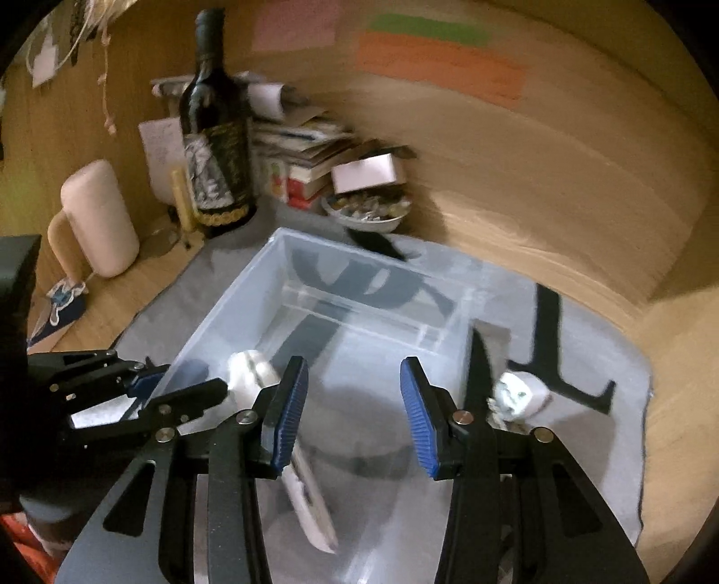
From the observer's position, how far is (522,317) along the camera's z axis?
275 millimetres

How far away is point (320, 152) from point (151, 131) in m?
0.256

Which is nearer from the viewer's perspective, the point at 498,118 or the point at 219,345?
the point at 219,345

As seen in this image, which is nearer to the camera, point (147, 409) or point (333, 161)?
point (147, 409)

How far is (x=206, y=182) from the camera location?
240mm

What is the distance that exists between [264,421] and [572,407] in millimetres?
294

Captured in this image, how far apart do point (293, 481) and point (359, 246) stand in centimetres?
24.2

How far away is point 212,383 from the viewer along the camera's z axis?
0.476 feet

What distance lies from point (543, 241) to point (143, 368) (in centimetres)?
44.1

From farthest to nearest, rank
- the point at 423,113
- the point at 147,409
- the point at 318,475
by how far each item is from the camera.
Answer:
the point at 423,113
the point at 318,475
the point at 147,409

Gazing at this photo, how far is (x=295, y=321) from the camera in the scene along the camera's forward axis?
0.822 ft

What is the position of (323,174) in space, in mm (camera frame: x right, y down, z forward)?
(-34, -147, 307)

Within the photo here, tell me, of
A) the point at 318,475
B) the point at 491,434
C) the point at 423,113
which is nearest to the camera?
the point at 491,434

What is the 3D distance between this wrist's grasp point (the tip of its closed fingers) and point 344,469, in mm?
94

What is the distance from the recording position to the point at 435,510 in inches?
5.87

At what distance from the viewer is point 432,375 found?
8.84 inches

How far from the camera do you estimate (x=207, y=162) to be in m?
0.223

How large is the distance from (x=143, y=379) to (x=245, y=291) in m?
0.096

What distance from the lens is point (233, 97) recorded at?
0.199m

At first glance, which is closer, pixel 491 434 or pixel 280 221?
pixel 491 434

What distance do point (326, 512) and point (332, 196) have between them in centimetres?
31.8

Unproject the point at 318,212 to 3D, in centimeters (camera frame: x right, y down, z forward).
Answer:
(-4.0, -10.4, 32.7)

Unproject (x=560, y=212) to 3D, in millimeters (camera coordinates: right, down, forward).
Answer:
(266, -109, 268)

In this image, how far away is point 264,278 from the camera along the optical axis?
0.213 meters

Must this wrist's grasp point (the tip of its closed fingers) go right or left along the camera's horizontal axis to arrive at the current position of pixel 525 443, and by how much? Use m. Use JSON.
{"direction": "right", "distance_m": 0.051}

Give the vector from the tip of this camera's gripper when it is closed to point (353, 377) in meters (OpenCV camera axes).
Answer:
(0.000, 0.028, 0.090)

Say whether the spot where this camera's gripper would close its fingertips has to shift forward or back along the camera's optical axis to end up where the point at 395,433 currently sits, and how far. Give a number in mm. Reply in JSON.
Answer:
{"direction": "forward", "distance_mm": 61}
